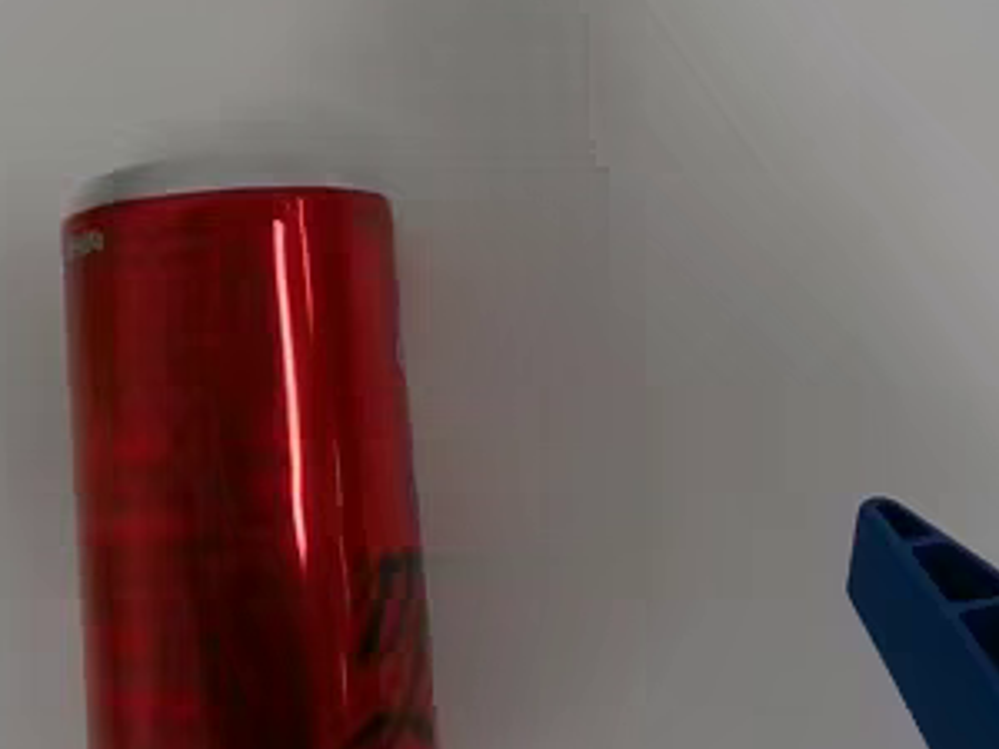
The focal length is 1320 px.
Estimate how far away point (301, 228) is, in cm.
18.9
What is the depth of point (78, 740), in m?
0.230
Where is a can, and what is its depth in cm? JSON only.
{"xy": [251, 544], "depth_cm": 17.9}
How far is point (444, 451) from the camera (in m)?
0.225
